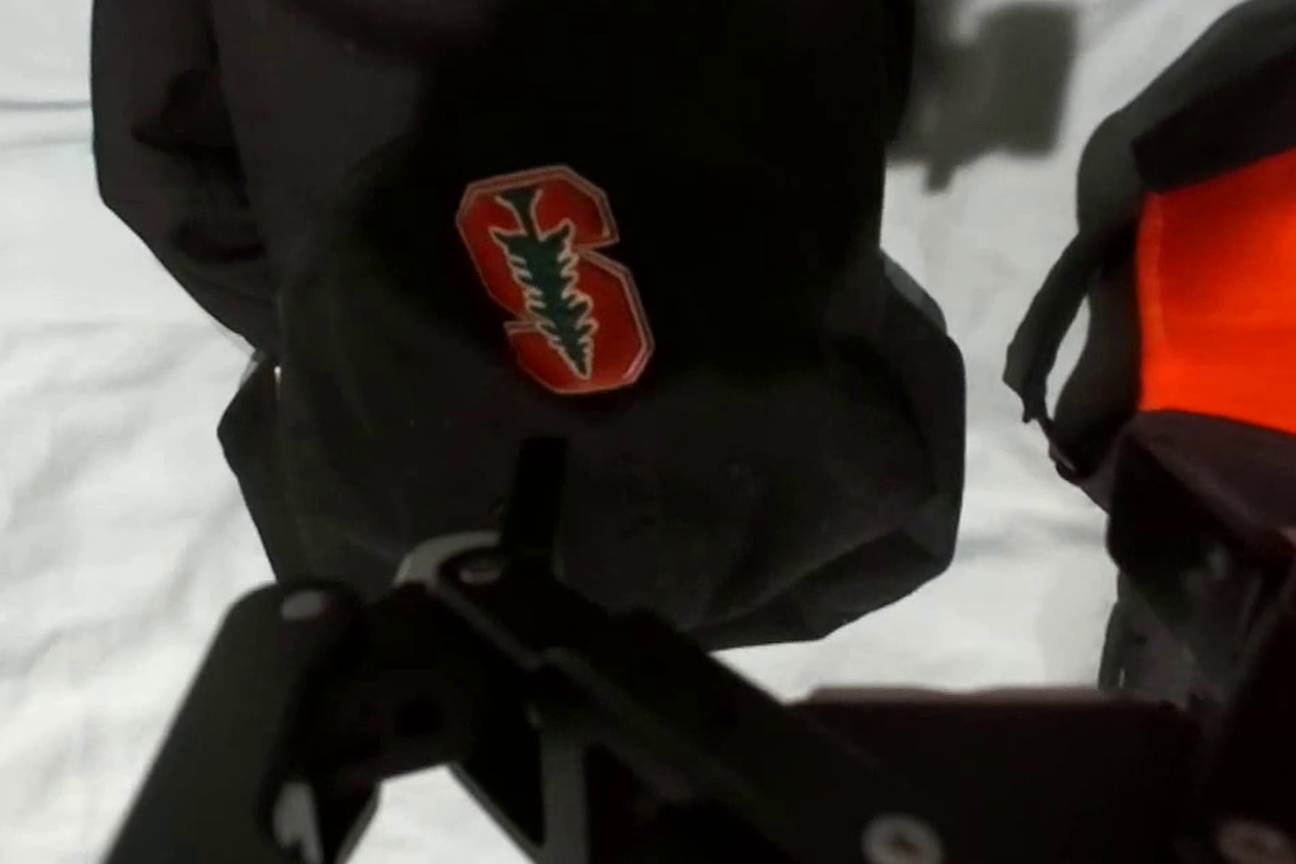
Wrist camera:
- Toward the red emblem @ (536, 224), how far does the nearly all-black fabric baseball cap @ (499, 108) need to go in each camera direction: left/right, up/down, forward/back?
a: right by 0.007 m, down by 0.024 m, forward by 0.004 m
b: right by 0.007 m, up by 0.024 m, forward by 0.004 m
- a
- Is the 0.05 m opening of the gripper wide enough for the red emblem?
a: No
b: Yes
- b
